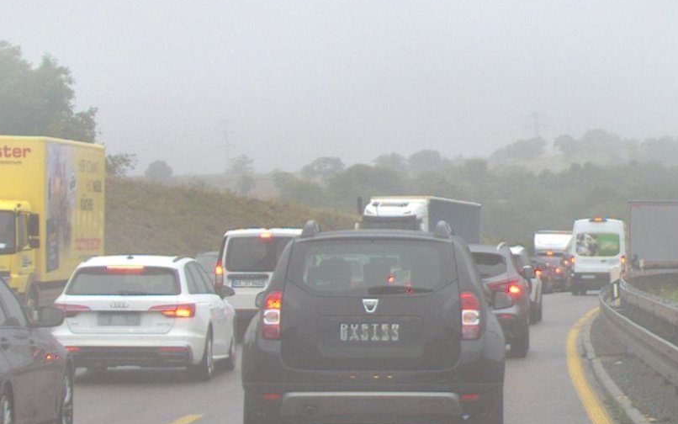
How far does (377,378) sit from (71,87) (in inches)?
143

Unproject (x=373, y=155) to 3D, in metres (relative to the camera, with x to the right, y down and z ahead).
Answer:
(0.23, -0.37, 19.04)

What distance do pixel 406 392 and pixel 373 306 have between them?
606 mm

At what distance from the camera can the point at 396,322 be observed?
19.0 m

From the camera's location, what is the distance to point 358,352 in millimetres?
18859

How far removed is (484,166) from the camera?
62.4 feet

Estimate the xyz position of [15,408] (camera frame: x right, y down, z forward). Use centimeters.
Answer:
(-187, 113, 1674)

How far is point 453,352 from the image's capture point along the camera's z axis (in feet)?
62.3

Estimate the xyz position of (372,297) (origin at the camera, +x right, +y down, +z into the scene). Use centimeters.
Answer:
(22, 56, 1909)

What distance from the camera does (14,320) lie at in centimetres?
1629

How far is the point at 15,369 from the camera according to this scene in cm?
1630

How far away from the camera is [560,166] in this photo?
62.3 feet

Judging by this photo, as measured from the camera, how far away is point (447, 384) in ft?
62.1

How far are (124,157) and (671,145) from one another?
10.0 ft

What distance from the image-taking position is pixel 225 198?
18973 millimetres
